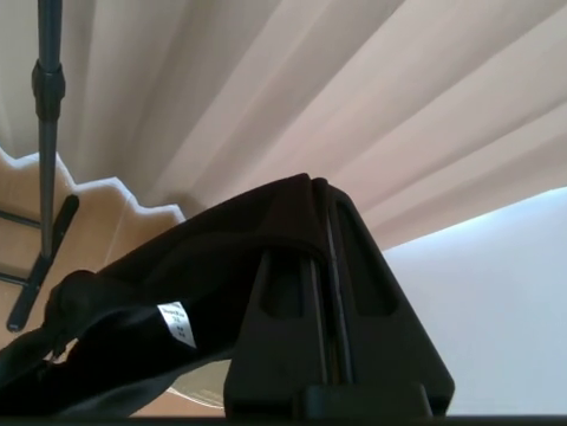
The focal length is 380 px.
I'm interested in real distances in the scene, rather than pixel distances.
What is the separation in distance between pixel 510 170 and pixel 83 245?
1197 mm

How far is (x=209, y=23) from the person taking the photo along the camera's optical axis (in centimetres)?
67.2

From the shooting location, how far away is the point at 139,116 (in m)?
0.959

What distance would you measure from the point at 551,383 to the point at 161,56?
1.057 metres

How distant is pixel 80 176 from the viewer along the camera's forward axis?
45.51 inches

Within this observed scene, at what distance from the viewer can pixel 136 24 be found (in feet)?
2.198

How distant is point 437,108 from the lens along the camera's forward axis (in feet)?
2.400

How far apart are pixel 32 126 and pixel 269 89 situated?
69.4 centimetres

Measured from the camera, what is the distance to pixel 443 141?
80.9cm

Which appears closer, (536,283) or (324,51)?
(324,51)

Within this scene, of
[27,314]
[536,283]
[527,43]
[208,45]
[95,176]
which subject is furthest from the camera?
[95,176]

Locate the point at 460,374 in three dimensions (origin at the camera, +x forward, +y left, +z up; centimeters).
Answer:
(96.4, -45.1, -41.1)

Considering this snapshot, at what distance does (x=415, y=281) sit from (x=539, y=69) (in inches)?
28.02

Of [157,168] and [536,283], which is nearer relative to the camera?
[536,283]

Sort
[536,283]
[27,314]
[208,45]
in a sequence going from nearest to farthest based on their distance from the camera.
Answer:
[208,45], [536,283], [27,314]

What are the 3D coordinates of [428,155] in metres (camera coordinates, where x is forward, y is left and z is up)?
(0.860, -0.328, 0.129)

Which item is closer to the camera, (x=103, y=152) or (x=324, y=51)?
(x=324, y=51)

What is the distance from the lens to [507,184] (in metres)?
0.893

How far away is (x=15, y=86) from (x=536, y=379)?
1328 mm

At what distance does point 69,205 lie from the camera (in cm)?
117.2

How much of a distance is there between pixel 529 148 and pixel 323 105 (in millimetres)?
446

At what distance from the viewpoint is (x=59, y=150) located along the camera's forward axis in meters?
1.076

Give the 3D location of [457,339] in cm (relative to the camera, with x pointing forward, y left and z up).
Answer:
(99.9, -46.1, -33.2)
